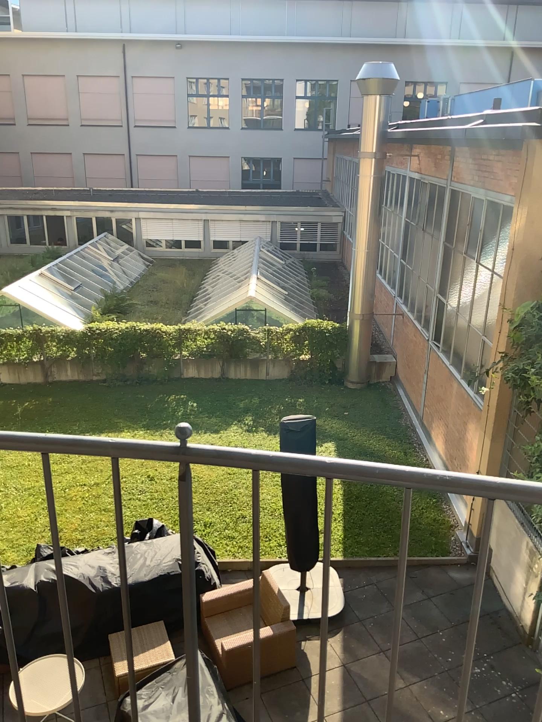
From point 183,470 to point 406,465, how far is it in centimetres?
77

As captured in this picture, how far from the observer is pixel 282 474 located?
1.01 metres

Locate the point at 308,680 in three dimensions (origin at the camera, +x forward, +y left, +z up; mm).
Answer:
(1130, -67, -605)

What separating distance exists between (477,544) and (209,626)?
0.53 m

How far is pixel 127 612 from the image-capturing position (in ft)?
3.78

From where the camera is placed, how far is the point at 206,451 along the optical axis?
3.35 ft

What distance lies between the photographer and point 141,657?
118 centimetres

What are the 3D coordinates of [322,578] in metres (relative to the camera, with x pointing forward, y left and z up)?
(1.06, -0.09, -0.39)

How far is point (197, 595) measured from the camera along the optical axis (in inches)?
44.8

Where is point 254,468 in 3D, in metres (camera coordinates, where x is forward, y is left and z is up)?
(1.04, 0.03, -0.19)

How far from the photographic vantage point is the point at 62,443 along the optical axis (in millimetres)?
1045

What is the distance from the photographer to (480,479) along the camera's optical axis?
0.93m

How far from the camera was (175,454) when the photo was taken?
102 centimetres

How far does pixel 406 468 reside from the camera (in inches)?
37.6
